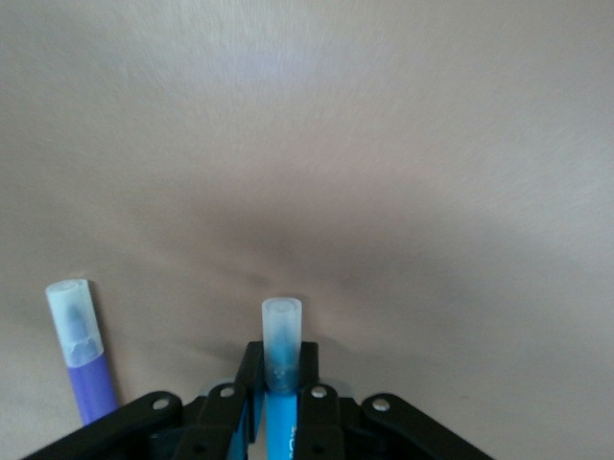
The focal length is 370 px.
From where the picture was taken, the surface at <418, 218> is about 15.7 centimetres away.
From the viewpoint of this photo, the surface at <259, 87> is 14.3 centimetres away.
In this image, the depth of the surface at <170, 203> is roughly 15.4 centimetres.
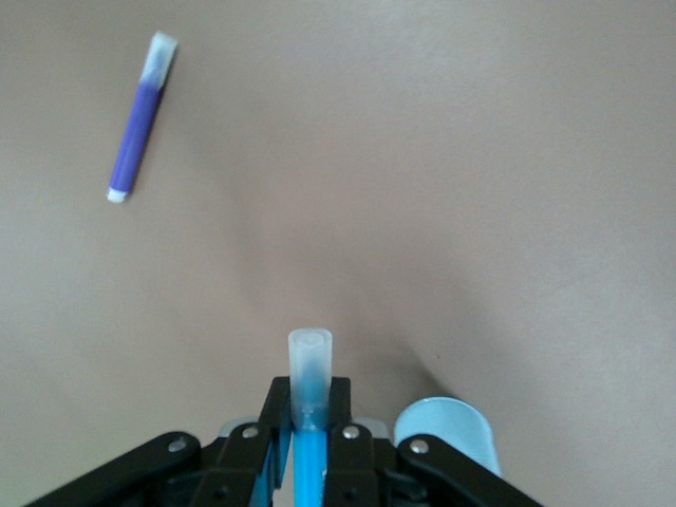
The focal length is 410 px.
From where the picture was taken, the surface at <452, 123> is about 28.4 centimetres away.
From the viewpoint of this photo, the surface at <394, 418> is 35.3 centimetres away.
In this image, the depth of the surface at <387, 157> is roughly 29.8 centimetres.
